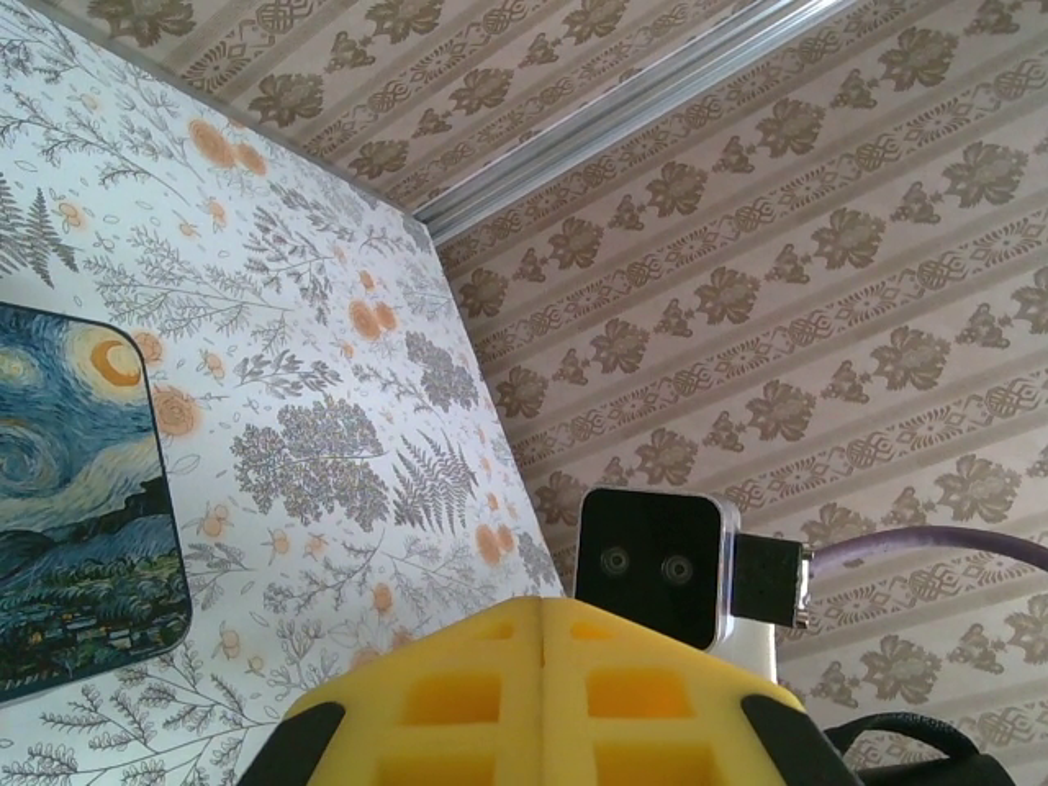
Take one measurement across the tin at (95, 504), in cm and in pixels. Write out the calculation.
Real span ≈ 12.9 cm
Endpoints: (95, 321), (95, 675)
Span in pixels = 675 - 321 = 354 px
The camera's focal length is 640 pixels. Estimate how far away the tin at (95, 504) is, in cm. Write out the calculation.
Depth = focal length × real span / span in pixels = 640 × 12.9 / 354 = 23.3 cm
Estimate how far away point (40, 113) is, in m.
0.36
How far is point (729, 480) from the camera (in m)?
0.70
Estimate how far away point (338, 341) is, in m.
0.53
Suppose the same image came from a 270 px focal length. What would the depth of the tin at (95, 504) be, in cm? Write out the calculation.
Depth = focal length × real span / span in pixels = 270 × 12.9 / 354 = 9.8 cm
